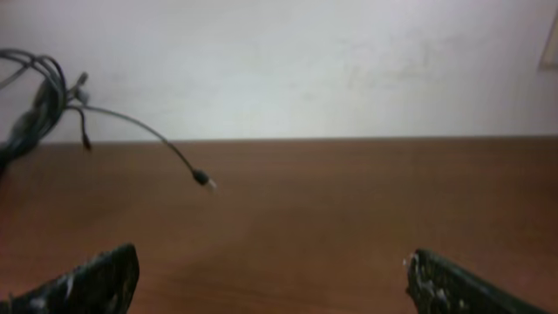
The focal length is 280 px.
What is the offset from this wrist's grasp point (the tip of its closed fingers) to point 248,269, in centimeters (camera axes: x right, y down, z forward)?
(-3.4, 10.3, 25.3)

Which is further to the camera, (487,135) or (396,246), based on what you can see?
(487,135)

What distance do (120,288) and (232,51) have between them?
0.58m

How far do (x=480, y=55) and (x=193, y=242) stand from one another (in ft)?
1.92

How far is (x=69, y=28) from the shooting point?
644 mm

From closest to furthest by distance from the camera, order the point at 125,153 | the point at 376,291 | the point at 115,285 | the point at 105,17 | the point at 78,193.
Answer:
the point at 115,285
the point at 376,291
the point at 78,193
the point at 105,17
the point at 125,153

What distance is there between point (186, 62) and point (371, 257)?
1.770ft

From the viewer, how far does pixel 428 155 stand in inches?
21.11

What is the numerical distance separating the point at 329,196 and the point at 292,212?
0.07 m

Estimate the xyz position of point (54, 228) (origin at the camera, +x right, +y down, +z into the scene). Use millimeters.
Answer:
(-366, 119, 462)

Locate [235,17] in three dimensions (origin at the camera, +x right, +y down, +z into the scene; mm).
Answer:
(-81, -279, 562)

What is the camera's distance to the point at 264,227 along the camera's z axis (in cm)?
41.0

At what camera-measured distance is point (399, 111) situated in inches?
22.96

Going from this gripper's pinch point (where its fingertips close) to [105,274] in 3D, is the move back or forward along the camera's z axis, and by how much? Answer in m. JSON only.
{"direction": "back", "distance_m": 0.019}

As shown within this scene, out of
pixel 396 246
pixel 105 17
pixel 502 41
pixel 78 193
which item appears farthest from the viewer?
pixel 105 17

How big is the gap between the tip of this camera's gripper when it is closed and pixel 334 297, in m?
0.24

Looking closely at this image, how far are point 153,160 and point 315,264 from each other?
1.532 feet

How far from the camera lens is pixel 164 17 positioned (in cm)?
58.9

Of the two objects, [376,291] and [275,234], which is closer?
[376,291]

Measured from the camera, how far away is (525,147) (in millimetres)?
524

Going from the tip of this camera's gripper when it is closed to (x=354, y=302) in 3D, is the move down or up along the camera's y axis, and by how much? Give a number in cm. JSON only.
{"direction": "down", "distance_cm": 11.7}

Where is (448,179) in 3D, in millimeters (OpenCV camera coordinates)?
(283, 37, 463)

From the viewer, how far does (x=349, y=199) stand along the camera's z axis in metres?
0.45

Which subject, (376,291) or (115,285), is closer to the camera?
(115,285)

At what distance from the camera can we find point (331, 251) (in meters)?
0.36

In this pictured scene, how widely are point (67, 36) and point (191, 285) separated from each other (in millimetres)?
664

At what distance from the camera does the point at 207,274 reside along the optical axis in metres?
0.35
